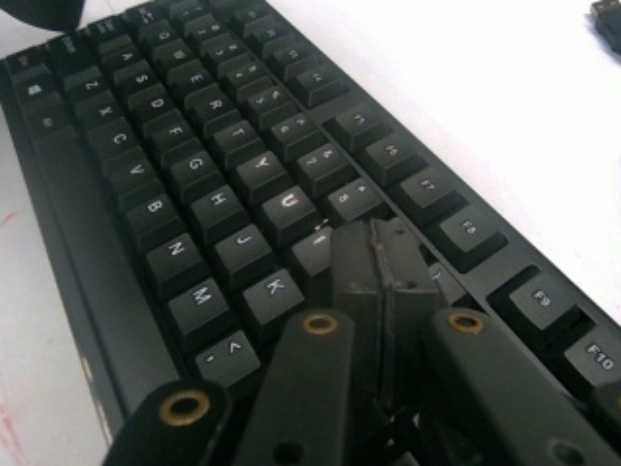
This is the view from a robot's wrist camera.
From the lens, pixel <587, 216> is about 152 mm away.
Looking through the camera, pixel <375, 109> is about 157 mm away.
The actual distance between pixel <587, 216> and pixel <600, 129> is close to 50 mm.
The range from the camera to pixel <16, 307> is 146 mm.
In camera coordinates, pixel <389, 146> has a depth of 144 mm.
